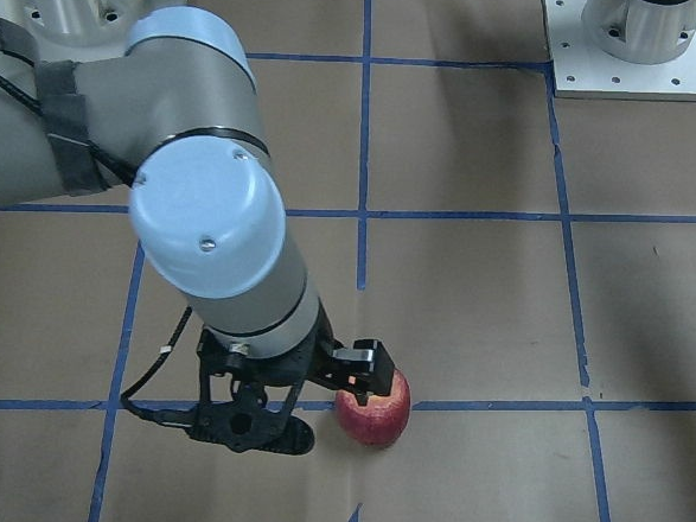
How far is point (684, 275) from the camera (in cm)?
95.2
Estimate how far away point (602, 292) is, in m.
0.935
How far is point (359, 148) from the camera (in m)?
1.017
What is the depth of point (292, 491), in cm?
80.5
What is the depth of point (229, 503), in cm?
79.9
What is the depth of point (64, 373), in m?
0.858
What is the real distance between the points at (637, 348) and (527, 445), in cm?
17.0
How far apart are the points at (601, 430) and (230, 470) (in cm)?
37.7
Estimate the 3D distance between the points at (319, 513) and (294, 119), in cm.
49.3
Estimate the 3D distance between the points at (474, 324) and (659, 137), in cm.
36.4
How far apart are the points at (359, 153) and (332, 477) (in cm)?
40.2
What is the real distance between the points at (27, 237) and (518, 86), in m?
0.628
